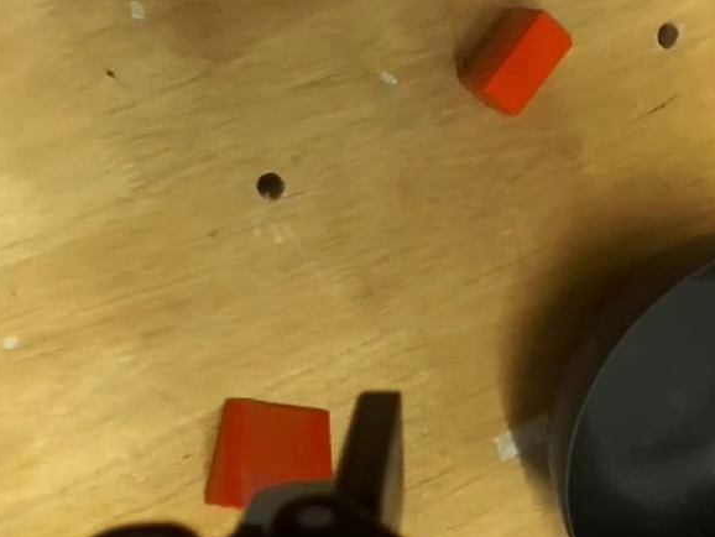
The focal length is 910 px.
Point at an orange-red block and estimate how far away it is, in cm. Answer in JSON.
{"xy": [523, 46], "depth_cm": 29.8}
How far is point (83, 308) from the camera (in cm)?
31.4
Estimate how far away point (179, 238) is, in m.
0.316
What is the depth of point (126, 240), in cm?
31.0
